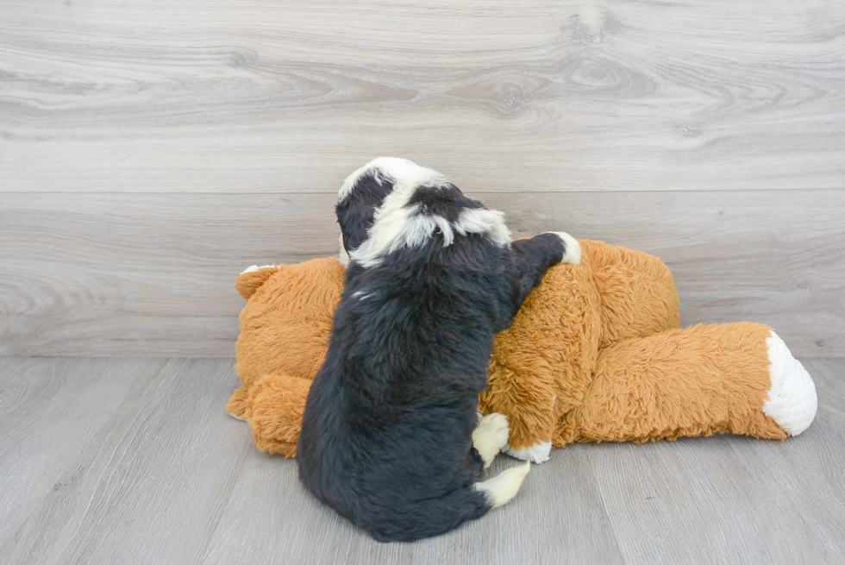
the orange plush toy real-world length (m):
0.558
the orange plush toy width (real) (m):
0.219
